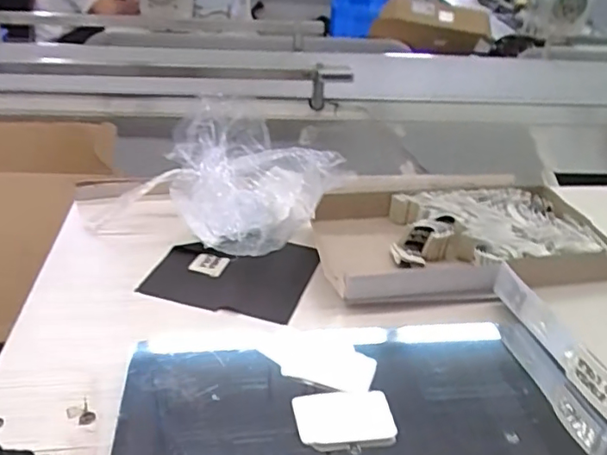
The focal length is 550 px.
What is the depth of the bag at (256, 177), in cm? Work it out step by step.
Edge pixels: (173, 144), (314, 216)
Real span ≈ 19.3 cm
Span in the image = √((314 − 173)² + (216 − 144)²) = 158 px
Distance = focal length × real span ÷ span in the image = 550 × 19.3 ÷ 158 = 67.2 cm
